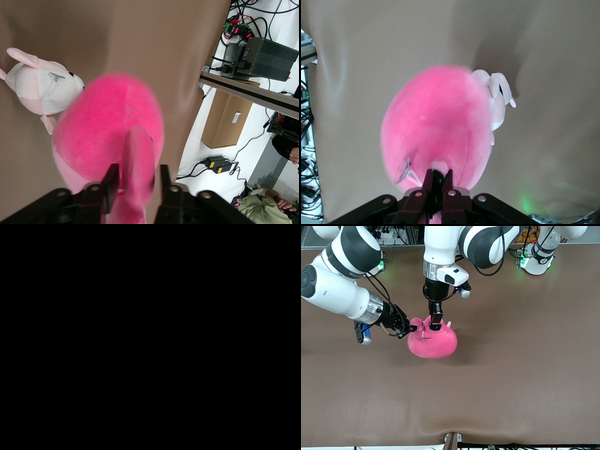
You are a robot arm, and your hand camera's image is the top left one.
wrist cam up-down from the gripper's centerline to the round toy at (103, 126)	47 millimeters up
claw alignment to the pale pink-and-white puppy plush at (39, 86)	170 millimeters left and 96 millimeters up
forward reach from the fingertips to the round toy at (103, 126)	27 millimeters
